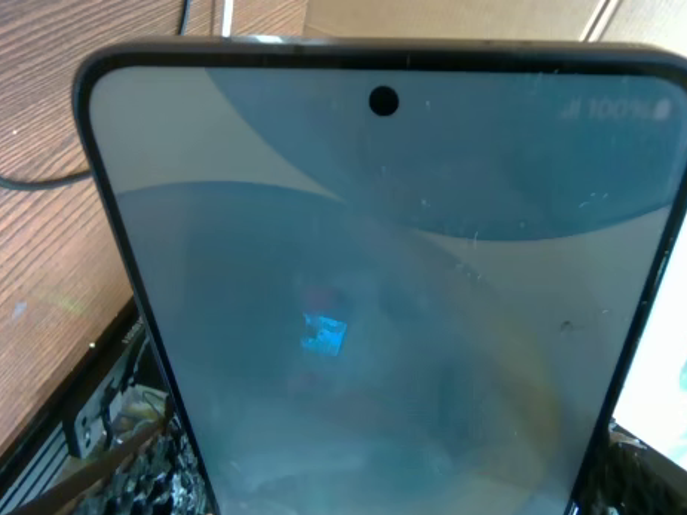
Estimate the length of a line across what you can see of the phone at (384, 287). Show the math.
Physical size ≈ 7.4 cm
Edge pixels: (133, 282), (655, 293)
Apparent size = √((655 - 133)² + (293 - 282)²) = 522 px
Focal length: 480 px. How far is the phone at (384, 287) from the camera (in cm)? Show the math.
Distance from the camera = focal length · physical size / apparent size = 480 · 7.4 / 522 = 6.8 cm
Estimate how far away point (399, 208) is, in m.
0.063
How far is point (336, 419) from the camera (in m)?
0.080
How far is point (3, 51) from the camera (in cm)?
22.6
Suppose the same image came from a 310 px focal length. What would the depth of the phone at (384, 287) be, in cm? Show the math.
Distance from the camera = focal length · physical size / apparent size = 310 · 7.4 / 522 = 4.4 cm
